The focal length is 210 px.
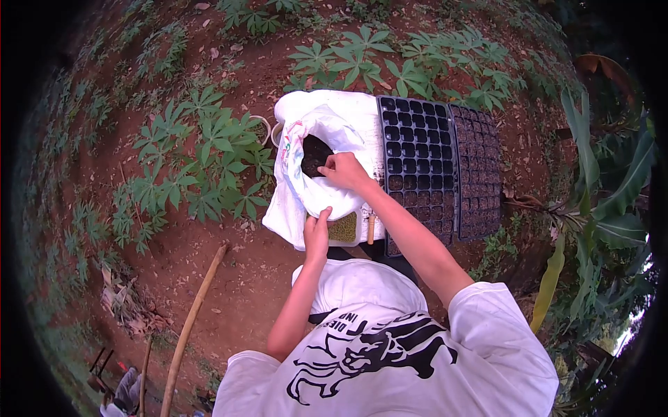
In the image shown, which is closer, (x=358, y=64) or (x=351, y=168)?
(x=351, y=168)

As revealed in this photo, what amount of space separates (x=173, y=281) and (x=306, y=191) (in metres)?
1.664

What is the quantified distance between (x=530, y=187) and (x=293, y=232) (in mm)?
2522

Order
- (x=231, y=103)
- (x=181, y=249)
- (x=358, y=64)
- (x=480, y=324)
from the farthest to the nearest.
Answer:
1. (x=181, y=249)
2. (x=231, y=103)
3. (x=358, y=64)
4. (x=480, y=324)

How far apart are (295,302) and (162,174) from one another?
149.2cm

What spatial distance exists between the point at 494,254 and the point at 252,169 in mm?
1676

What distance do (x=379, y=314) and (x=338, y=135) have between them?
44.1cm

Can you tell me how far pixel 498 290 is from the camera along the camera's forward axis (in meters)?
0.236

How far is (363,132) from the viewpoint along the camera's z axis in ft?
2.119

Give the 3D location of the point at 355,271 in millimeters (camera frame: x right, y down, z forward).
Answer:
(40, 138, 500)

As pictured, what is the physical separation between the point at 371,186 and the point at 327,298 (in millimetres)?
262

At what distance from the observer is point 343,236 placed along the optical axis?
645 millimetres

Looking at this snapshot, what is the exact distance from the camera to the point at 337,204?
1.570 feet

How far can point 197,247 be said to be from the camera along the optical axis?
4.323 feet

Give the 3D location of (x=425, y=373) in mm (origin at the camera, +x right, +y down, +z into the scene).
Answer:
(101, 187, 184)

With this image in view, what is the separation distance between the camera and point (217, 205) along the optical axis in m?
0.913

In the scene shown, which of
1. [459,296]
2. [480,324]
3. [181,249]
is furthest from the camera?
[181,249]

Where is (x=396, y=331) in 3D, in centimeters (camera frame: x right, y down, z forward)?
(9.1, 18.7, 29.4)

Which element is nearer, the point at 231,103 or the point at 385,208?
the point at 385,208

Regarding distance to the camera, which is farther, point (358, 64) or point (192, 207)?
point (192, 207)

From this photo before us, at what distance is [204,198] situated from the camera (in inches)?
31.00

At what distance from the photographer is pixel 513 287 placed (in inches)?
59.10

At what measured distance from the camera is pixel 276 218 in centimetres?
73.8
